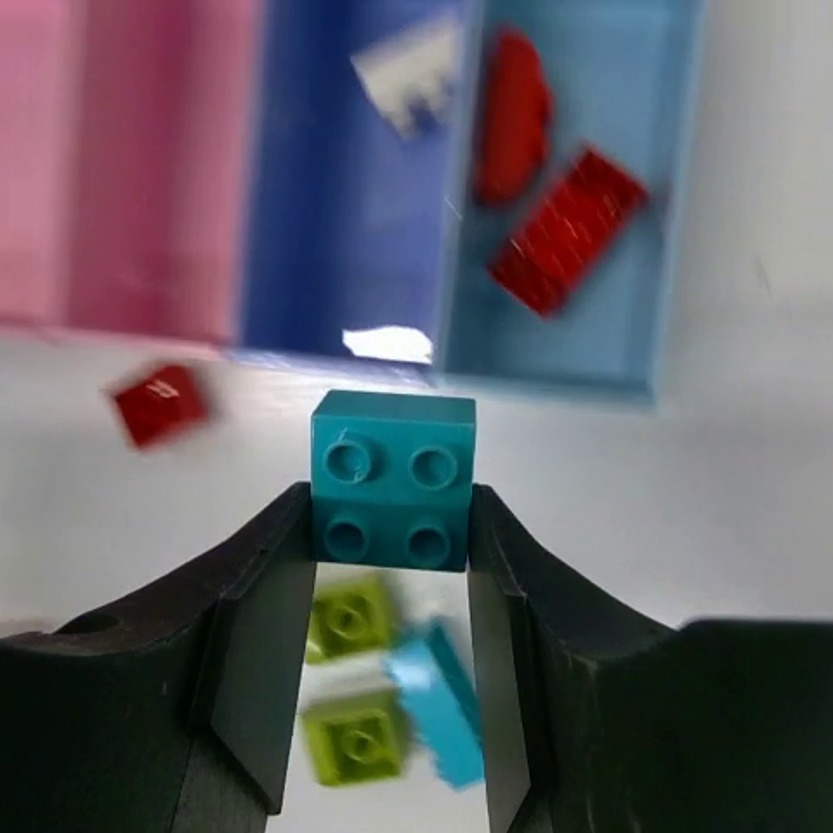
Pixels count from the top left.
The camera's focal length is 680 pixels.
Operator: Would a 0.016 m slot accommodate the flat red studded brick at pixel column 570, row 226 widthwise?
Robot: no
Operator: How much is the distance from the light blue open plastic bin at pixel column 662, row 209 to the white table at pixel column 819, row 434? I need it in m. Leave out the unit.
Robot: 0.119
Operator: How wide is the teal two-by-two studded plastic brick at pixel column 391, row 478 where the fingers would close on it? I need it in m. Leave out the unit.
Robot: 0.031
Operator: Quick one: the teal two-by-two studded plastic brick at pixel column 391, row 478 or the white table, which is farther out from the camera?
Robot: white table
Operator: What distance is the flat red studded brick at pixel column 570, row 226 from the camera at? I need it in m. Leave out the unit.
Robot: 0.269
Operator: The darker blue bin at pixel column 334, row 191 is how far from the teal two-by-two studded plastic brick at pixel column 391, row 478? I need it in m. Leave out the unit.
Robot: 0.206
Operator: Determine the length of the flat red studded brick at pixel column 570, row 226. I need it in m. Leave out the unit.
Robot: 0.065
